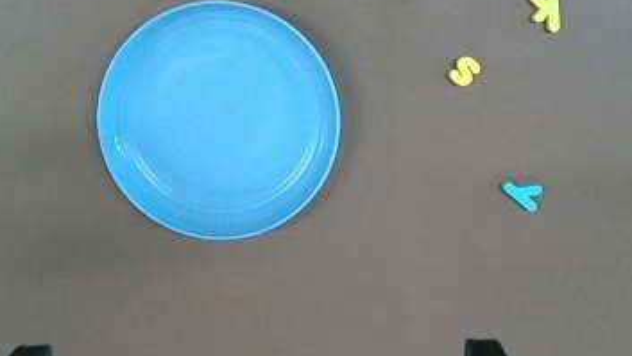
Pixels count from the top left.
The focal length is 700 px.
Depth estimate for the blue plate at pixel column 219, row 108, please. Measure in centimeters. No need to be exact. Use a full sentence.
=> The camera is separated from the blue plate at pixel column 219, row 108 by 58cm.
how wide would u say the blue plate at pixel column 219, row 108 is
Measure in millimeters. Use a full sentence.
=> The estimated width of the blue plate at pixel column 219, row 108 is 197mm.
